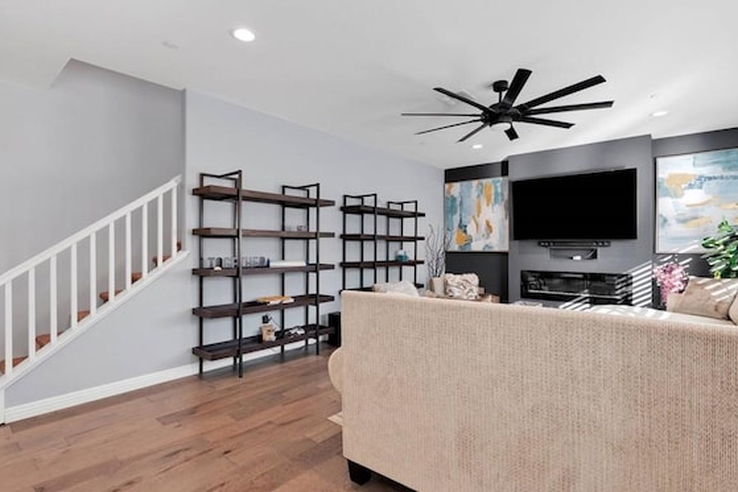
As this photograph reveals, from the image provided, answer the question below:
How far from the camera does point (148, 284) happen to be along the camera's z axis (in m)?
3.31

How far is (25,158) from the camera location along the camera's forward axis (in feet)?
12.0

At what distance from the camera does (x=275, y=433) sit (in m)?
2.41

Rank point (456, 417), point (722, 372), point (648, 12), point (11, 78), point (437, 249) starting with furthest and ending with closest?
point (437, 249)
point (11, 78)
point (648, 12)
point (456, 417)
point (722, 372)

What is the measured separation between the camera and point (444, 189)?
6.96m

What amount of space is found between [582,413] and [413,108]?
3391 millimetres

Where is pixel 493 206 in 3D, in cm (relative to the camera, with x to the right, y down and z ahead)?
(203, -65, 634)

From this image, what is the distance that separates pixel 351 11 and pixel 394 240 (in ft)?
11.4

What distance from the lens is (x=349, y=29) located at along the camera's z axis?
2545mm

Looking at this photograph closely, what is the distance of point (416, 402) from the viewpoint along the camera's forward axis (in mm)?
1568

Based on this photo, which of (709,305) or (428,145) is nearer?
(709,305)

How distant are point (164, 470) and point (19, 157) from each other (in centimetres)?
324

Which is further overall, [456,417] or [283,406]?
[283,406]

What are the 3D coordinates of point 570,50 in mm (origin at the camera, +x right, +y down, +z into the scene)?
(1433, -1385, 2739)

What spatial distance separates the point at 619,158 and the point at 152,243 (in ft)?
19.0

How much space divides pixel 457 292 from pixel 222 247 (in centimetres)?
331

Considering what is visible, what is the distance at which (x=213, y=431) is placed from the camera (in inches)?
96.2

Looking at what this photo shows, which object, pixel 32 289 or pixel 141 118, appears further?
pixel 141 118

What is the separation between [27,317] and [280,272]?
90.2 inches

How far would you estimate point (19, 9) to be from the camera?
2.38 m

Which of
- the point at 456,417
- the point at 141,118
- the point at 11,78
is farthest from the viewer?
the point at 141,118

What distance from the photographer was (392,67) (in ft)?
10.1

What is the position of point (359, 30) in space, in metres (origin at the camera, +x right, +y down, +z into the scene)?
(-0.06, -1.40, 2.56)
